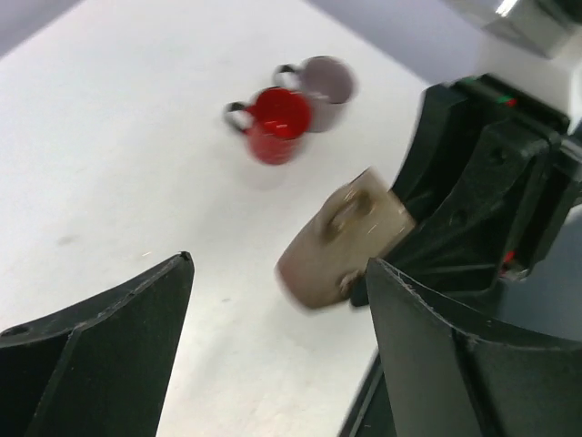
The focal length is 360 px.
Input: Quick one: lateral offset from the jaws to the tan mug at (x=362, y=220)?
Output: Looks like 44 mm to the right.
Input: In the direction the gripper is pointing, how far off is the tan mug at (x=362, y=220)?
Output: About 43 mm along the axis.
